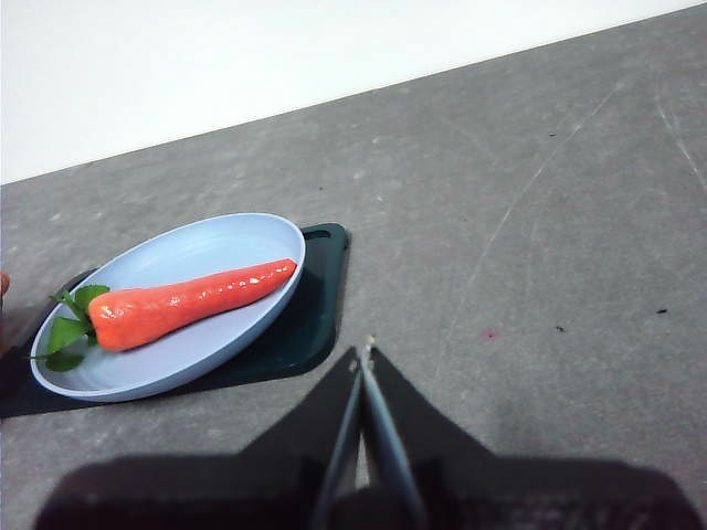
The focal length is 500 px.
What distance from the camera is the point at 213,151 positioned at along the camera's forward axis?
691 mm

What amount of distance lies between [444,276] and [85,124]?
2.300 ft

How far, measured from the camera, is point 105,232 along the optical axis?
56.1cm

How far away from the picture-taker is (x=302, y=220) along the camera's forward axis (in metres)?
0.46

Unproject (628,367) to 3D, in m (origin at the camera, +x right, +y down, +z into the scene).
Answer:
(0.130, 0.051, 0.244)

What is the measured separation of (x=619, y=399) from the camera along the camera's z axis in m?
0.23

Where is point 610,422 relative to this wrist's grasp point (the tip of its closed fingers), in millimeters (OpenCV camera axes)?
(110, 42, 101)

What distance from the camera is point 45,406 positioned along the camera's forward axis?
33.1 centimetres

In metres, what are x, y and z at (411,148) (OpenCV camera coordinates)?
(0.052, -0.122, 0.526)

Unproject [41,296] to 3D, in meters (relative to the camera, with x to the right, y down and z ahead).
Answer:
(-0.303, 0.031, 0.473)

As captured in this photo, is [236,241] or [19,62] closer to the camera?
[236,241]

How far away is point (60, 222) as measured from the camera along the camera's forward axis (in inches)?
24.50

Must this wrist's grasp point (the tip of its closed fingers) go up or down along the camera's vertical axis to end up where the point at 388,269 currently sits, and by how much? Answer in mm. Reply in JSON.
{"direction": "up", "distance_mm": 25}

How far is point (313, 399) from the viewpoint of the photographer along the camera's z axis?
98mm

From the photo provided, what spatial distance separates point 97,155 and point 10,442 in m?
0.61

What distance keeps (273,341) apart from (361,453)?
109 mm

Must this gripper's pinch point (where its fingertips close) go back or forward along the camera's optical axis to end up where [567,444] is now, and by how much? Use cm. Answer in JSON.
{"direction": "forward", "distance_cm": 9.8}

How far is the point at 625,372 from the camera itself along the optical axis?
9.53 inches

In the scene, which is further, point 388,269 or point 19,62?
point 19,62

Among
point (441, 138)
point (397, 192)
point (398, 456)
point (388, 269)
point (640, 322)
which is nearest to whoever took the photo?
point (398, 456)

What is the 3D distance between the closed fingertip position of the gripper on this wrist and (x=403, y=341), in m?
0.18

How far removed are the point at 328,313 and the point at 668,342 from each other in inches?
7.59

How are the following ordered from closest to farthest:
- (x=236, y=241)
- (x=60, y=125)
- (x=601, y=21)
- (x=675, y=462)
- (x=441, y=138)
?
(x=675, y=462) < (x=236, y=241) < (x=441, y=138) < (x=601, y=21) < (x=60, y=125)

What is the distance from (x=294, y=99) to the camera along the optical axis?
29.50 inches

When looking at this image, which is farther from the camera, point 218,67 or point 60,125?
point 60,125

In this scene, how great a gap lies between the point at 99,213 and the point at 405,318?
1.531 feet

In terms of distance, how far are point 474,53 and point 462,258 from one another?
466 mm
